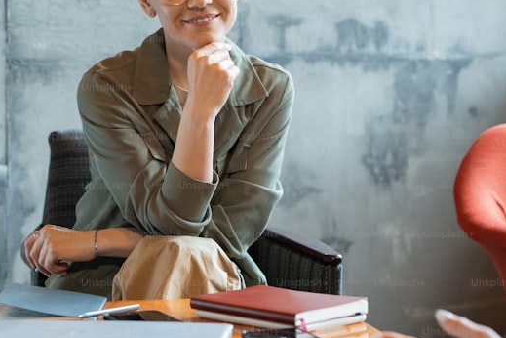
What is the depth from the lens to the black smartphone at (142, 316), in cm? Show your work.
Edges: (104, 317), (177, 319)
Actual size parallel to the image plane ≈ 10.9 cm
Apparent size = sqrt((177 - 104)^2 + (319 - 317)^2) = 73 px
Focal length ≈ 1000 px
Distance = focal length * actual size / apparent size = 1000 * 10.9 / 73 = 149.3 cm
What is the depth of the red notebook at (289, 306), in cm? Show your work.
Edges: (190, 305), (368, 305)
Actual size parallel to the image plane ≈ 25.9 cm
Apparent size = 368 - 190 = 178 px
Distance = focal length * actual size / apparent size = 1000 * 25.9 / 178 = 145.5 cm
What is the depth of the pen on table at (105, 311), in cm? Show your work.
Edges: (78, 317), (140, 306)
Actual size parallel to the image plane ≈ 9.6 cm
Apparent size = sqrt((140 - 78)^2 + (317 - 306)^2) = 63 px
Distance = focal length * actual size / apparent size = 1000 * 9.6 / 63 = 152.4 cm
